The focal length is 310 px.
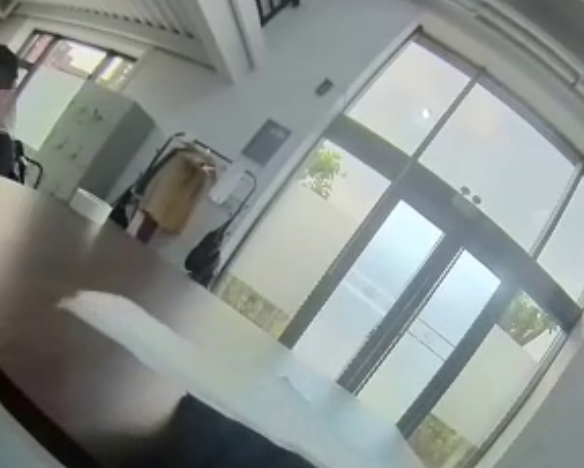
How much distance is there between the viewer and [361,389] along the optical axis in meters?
2.778

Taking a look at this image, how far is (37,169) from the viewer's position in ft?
9.722

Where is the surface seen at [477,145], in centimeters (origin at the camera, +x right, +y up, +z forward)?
(207.6, 113.2, 336.7)

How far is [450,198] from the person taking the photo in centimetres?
319.0

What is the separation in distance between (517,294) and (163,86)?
15.102 ft

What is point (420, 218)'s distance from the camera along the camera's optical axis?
319.2cm

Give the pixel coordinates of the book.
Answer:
(224, 363)

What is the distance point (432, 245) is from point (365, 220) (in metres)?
0.748

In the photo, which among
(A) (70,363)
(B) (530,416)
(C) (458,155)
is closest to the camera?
(A) (70,363)

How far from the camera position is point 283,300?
3.136 metres

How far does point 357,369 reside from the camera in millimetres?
2836

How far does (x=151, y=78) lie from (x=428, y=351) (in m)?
4.441

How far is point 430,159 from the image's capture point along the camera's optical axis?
3359 mm

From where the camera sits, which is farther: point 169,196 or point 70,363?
point 169,196

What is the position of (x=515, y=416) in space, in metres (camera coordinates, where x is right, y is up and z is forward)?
(2.466, -1.777, 2.430)

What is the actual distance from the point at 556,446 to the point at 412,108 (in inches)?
161.01

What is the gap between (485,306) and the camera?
9.407 feet

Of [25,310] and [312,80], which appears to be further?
[312,80]
